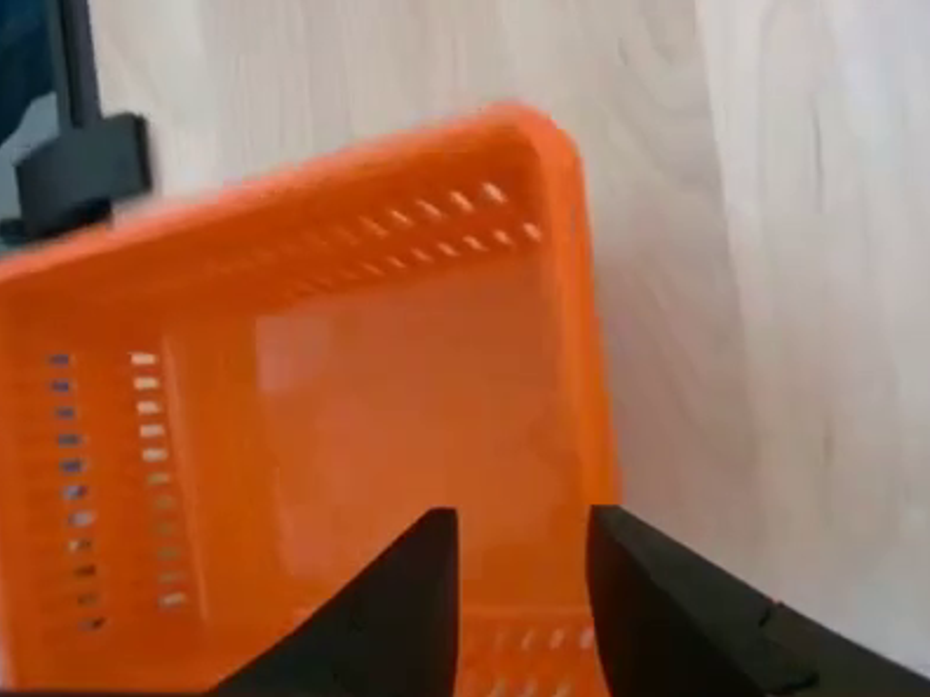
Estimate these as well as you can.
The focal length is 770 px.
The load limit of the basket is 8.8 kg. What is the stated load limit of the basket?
8.8 kg
teleop check: sideways distance from claw to the orange basket located at x=306, y=402, in centimeters?
left 5.1 cm
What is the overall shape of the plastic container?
Rectangular with rounded corners
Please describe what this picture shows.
An empty orange plastic basket with slotted sides rests on a pale wood-grain surface, with two dark gripper fingers at the lower edge and a dark object at the upper left.
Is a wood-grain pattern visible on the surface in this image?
Yes, it is.
How far ahead of the fingertips, along the approach axis, is the orange basket located at x=306, y=402, in centimeters?
roughly 11.1 cm
